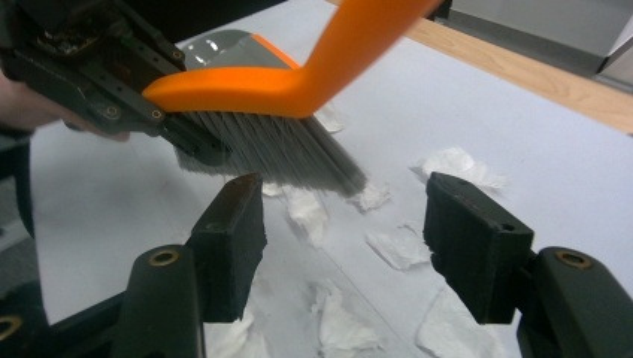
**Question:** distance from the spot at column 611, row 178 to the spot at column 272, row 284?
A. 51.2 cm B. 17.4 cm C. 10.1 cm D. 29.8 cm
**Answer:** D. 29.8 cm

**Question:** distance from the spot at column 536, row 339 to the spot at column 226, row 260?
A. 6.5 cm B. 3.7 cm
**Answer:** A. 6.5 cm

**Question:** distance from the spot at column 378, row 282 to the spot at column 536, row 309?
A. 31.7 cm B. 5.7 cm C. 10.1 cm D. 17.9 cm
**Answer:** D. 17.9 cm

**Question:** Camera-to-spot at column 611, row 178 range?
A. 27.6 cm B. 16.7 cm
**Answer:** A. 27.6 cm

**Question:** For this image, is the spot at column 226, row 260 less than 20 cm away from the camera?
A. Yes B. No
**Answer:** A. Yes

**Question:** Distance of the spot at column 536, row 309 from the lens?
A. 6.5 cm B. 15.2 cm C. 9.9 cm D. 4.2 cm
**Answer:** A. 6.5 cm

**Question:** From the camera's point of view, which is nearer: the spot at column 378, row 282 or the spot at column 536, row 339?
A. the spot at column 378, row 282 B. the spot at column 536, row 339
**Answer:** B. the spot at column 536, row 339

